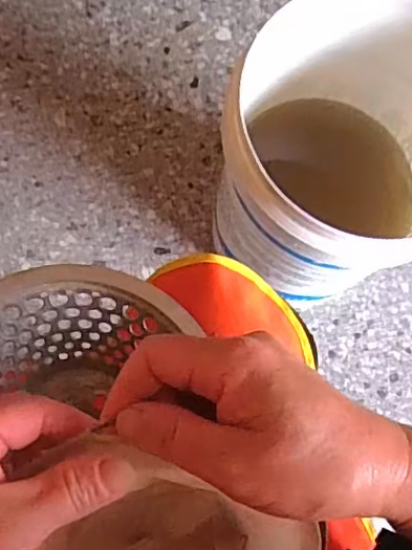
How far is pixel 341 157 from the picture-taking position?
2.797 ft

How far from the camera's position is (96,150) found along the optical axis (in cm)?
90.5

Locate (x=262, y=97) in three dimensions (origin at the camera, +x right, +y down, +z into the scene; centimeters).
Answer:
(6.3, -19.8, 76.6)

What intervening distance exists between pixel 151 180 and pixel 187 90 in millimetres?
154

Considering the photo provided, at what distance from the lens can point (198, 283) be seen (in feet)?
1.47

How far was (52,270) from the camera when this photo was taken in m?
0.40

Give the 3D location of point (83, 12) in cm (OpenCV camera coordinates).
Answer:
(-18.8, -37.7, 96.7)

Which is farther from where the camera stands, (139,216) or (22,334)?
(139,216)

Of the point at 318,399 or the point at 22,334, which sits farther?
the point at 22,334

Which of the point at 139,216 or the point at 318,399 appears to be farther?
the point at 139,216

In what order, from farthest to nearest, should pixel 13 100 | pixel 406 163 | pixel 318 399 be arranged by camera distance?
pixel 13 100 → pixel 406 163 → pixel 318 399

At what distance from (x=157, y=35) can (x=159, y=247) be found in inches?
13.02

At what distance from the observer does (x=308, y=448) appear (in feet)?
0.68

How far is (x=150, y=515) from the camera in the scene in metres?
0.34

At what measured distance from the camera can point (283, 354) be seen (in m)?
0.23

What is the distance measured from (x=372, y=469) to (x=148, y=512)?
17.6 centimetres

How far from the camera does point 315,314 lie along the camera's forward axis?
0.87 meters

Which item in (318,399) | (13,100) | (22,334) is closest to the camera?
(318,399)

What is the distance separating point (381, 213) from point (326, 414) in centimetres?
68.7

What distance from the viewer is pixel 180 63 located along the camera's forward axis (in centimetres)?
96.7

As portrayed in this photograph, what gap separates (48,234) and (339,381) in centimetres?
46.4

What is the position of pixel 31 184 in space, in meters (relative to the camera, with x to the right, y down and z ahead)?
(-0.253, -0.120, 0.876)

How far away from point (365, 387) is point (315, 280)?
0.22 metres
